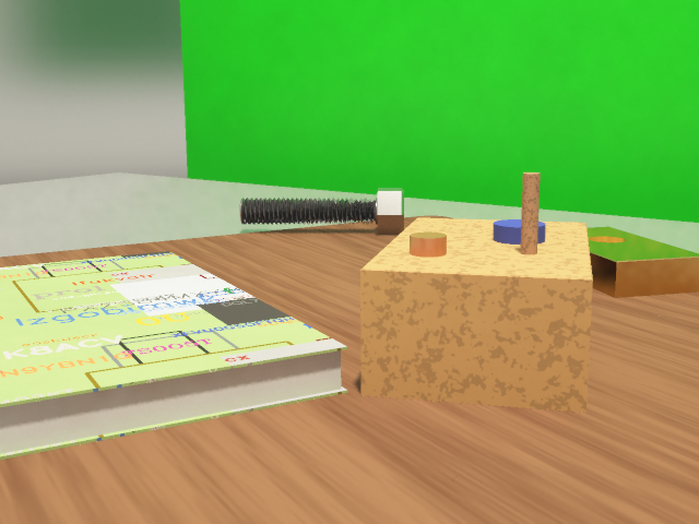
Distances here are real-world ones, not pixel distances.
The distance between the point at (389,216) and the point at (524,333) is 33.3 cm.
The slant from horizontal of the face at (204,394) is 90°.
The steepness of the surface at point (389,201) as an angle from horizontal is 60°.
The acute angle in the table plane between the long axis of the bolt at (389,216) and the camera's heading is 87°.
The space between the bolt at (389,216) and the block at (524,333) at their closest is 20.4 cm.
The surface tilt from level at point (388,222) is 60°.
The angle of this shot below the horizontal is 12°.
